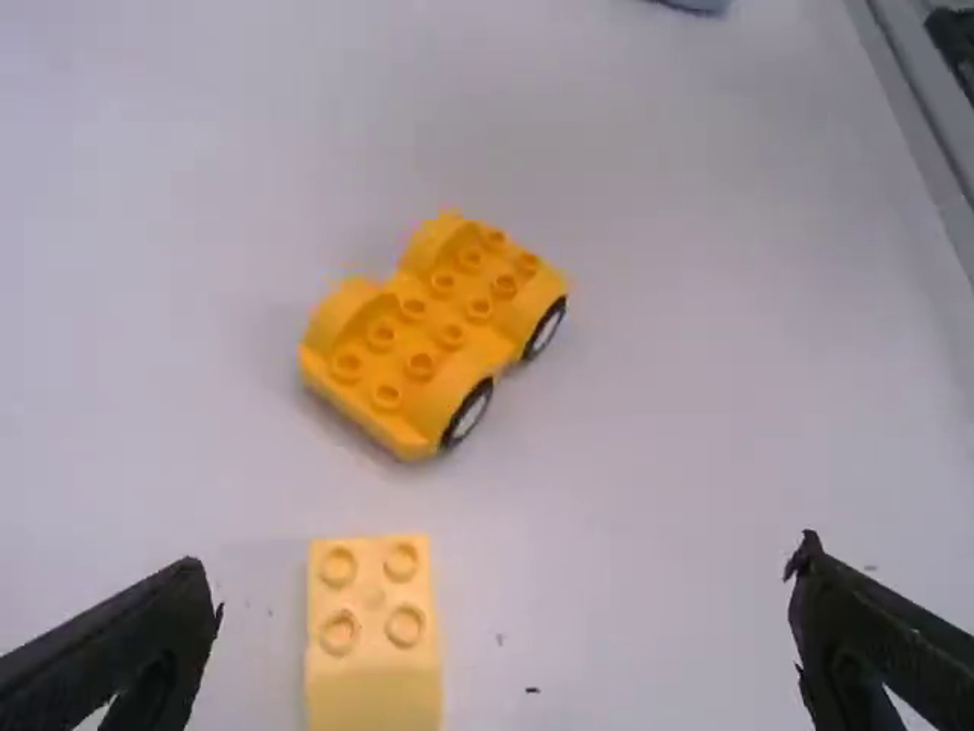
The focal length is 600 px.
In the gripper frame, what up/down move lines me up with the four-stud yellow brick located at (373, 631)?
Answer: down by 0.049 m
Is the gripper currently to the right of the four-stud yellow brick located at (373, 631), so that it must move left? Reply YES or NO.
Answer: YES
